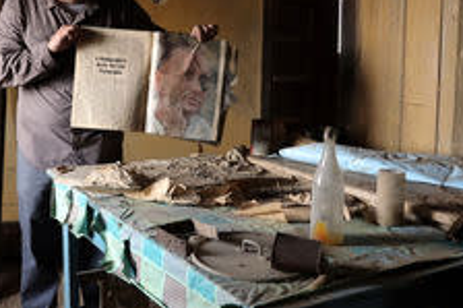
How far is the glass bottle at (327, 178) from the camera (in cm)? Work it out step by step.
Endpoints: (327, 126), (327, 244)
Physical size ≈ 29.3 cm
Apparent size = 244 - 126 = 118 px
Focal length ≈ 570 px
Distance from the camera = focal length · physical size / apparent size = 570 · 29.3 / 118 = 141.5 cm
